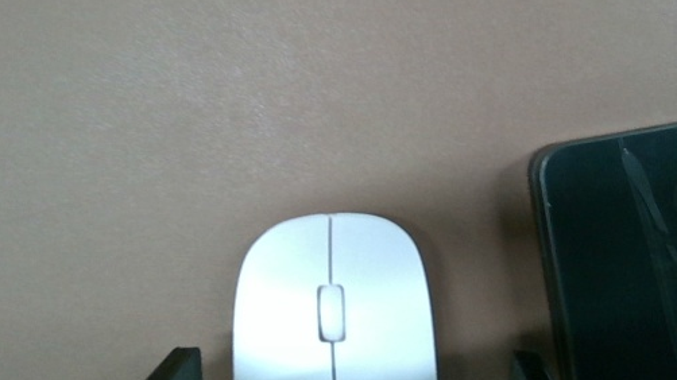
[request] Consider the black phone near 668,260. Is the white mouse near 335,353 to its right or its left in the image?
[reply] Left
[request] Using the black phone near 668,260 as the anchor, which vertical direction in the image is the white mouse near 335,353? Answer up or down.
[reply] Down
